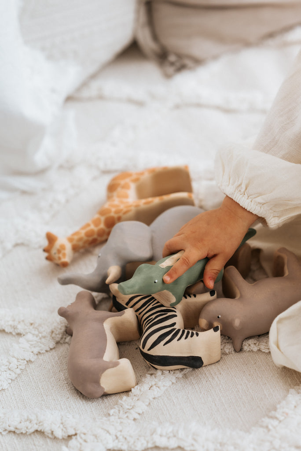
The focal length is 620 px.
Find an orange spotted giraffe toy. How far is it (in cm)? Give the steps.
Position in the image: (126, 207)
Opposite edges: (45, 257), (188, 171)
Apparent size = √((188 - 45)² + (257 - 171)²) = 167 px
Actual size ≈ 17.6 cm
Distance from the camera = focal length × actual size / apparent size = 620 × 17.6 / 167 = 65.3 cm
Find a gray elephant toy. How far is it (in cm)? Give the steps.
Position in the image: (132, 248)
Opposite edges: (61, 283), (195, 206)
Apparent size = √((195 - 61)² + (283 - 206)²) = 155 px
Actual size ≈ 14.5 cm
Distance from the camera = focal length × actual size / apparent size = 620 × 14.5 / 155 = 58.0 cm
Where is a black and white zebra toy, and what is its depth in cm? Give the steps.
Position in the image: (172, 330)
Opposite edges: (110, 289), (220, 358)
Apparent size = √((220 - 110)² + (358 - 289)²) = 130 px
Actual size ≈ 11.1 cm
Distance from the camera = focal length × actual size / apparent size = 620 × 11.1 / 130 = 52.9 cm
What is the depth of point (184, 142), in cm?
79.8
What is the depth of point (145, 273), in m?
0.529
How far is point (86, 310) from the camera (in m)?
0.563
